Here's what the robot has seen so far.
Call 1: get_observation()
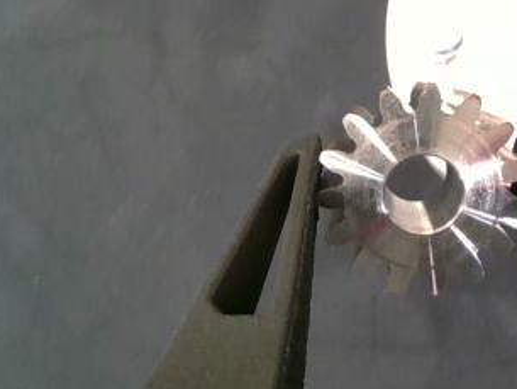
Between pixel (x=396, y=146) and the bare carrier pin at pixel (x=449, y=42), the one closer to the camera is pixel (x=396, y=146).
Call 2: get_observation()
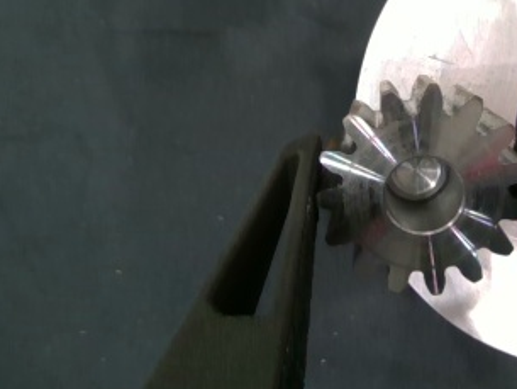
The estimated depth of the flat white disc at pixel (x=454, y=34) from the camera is fourteen centimetres.
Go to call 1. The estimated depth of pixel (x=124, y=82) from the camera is twenty centimetres.
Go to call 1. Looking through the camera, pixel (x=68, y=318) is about twenty-two centimetres away.
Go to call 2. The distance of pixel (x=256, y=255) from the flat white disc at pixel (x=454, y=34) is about eight centimetres.
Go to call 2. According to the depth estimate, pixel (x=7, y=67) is seventeen centimetres from the camera.
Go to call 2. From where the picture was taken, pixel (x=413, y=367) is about sixteen centimetres away.
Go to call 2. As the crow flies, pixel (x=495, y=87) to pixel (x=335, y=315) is eight centimetres.
